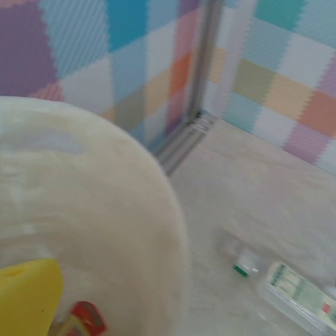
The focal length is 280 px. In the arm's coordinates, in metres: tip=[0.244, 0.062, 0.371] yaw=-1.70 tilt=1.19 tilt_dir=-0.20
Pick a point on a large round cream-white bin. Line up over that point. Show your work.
Large round cream-white bin: at (82, 210)
Spot straight below the gripper: (175, 322)
Gap right in the image ≈ -0.100 m
Gap up in the image ≈ 0.141 m
Image right, in the arm's axes = (cos(yaw), sin(yaw)) = (cos(-1.70), sin(-1.70)) = (-0.129, -0.992)
Image up, in the arm's axes = (-sin(yaw), cos(yaw)) = (0.992, -0.129)
Move = gap right × image right + gap up × image up = -0.100 × (-0.129, -0.992) + 0.141 × (0.992, -0.129) = (0.153, 0.081) m
Goal = tip + move = (0.244, 0.062) + (0.153, 0.081) = (0.397, 0.143) m
Distance to move = √(0.153² + 0.081²) = 0.173 m
Lined up before moving (within 0.02 m)? 0.173 ≥ 0.02, so no
